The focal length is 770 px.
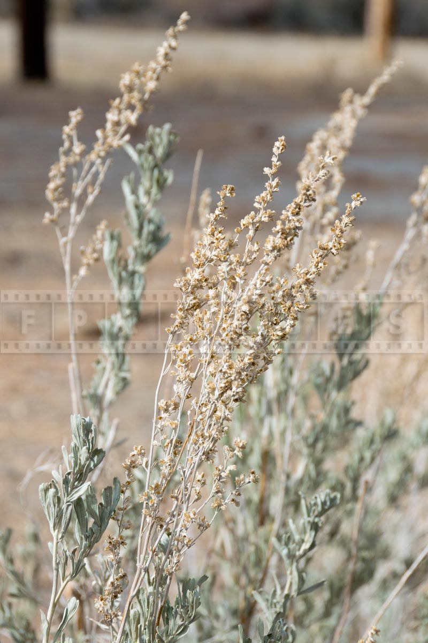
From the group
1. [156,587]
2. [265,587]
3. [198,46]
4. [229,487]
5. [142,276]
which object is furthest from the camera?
[198,46]

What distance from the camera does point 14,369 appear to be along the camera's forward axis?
154 inches

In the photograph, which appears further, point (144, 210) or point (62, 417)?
point (62, 417)

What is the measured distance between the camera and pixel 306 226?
1634mm

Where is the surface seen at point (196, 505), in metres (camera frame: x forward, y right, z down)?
(2.42, -0.06, 0.58)

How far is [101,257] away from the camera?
16.2ft

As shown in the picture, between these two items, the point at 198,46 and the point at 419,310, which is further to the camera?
the point at 198,46

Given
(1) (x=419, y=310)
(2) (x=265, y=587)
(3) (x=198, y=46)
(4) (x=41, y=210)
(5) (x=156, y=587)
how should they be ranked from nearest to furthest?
(5) (x=156, y=587)
(2) (x=265, y=587)
(1) (x=419, y=310)
(4) (x=41, y=210)
(3) (x=198, y=46)

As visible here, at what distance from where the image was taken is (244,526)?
164 cm

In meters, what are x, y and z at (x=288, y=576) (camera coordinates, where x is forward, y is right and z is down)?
(1.10, 0.11, 0.36)

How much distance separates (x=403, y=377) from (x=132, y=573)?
153 centimetres

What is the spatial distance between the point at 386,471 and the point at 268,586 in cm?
49

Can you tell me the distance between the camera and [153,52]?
46.9 feet

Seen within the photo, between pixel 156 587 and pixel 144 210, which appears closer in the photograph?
pixel 156 587

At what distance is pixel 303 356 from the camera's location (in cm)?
148

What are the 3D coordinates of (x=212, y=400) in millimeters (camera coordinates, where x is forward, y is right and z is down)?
(829, -2, 85)

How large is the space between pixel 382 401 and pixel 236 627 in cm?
118

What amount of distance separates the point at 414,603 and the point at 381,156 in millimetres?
6966

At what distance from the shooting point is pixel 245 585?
1.50m

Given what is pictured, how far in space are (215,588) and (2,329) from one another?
2064 mm

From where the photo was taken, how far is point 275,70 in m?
13.3

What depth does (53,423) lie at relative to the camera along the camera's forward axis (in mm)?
3373

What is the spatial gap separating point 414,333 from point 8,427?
1.74m
